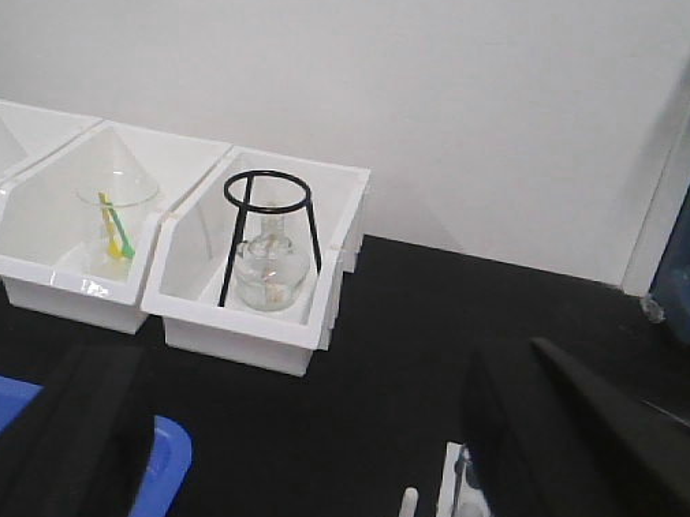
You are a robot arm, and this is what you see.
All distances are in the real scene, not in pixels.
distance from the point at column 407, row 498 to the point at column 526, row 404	13.6 inches
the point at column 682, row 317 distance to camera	26.4 inches
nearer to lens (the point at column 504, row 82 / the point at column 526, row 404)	the point at column 526, row 404
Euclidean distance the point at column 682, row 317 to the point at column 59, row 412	26.8 inches
